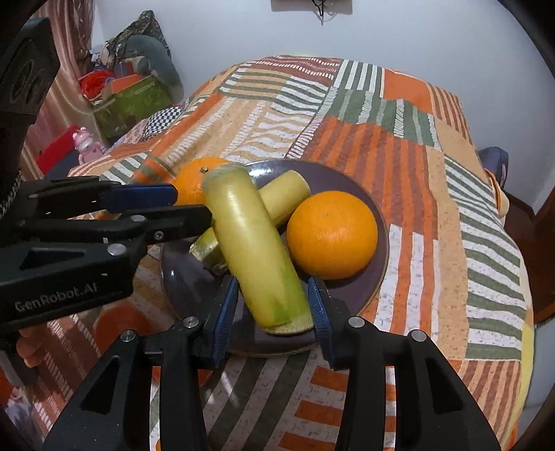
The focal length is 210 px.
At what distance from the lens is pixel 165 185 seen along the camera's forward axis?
0.136 metres

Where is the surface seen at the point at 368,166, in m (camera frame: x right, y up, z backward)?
(0.116, 0.077, -0.229)

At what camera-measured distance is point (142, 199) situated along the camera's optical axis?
124 mm

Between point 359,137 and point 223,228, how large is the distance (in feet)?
0.768

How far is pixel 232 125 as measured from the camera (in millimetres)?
310

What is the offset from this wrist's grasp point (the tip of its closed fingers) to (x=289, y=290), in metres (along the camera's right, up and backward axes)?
(0.009, 0.003, 0.015)

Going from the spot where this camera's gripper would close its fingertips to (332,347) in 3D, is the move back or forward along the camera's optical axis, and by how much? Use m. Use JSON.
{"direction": "back", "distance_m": 0.061}

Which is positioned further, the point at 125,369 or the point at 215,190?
the point at 215,190

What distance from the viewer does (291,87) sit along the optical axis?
1.077 ft

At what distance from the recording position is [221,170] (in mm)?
129

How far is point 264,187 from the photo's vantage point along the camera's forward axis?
0.580ft

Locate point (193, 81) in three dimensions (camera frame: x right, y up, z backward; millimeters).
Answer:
(-544, 1026, -1147)

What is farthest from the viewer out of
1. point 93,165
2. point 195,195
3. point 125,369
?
point 93,165

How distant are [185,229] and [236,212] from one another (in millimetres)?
31

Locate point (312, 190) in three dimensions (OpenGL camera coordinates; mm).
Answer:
(39, 38, -202)

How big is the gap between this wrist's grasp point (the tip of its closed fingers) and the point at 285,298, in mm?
18

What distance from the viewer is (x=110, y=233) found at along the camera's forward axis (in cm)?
6.4

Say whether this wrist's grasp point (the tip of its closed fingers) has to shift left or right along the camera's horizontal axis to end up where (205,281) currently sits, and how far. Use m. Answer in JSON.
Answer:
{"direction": "left", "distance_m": 0.054}

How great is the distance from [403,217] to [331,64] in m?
0.411

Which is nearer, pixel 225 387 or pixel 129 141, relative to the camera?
pixel 225 387

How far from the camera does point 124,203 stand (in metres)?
0.114

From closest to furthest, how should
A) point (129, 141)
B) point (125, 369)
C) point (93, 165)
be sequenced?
point (125, 369), point (93, 165), point (129, 141)

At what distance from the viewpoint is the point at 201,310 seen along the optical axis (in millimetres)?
86

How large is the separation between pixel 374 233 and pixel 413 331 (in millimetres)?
74

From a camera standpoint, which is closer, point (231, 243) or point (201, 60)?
point (231, 243)

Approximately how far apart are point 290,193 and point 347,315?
0.376ft

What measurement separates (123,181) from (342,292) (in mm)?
324
